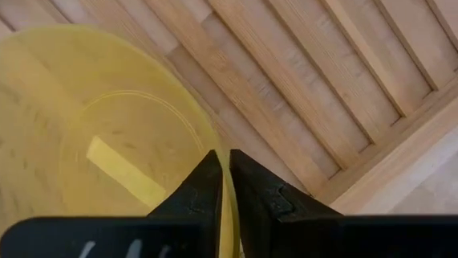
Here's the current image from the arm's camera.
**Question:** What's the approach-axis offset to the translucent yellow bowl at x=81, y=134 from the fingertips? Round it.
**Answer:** 3 cm

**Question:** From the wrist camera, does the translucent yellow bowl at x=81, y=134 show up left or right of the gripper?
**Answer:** left

